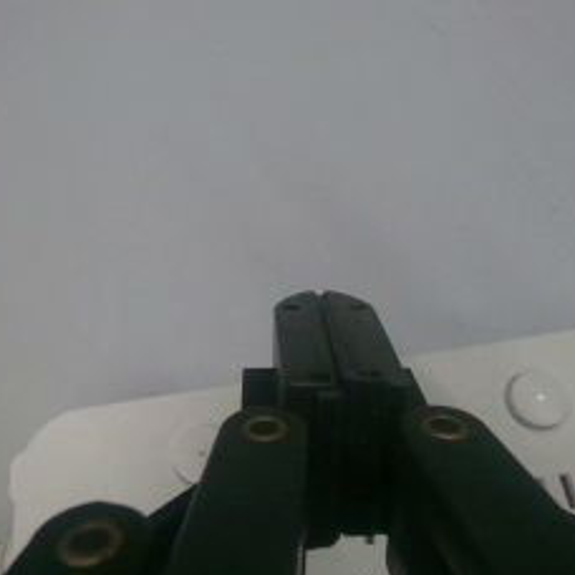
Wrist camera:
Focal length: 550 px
Can you estimate how wide one of the round switch buttons actually is?
roughly 1.5 centimeters

From where this photo was taken, how far away is the round switch buttons?
roughly 13.6 centimeters

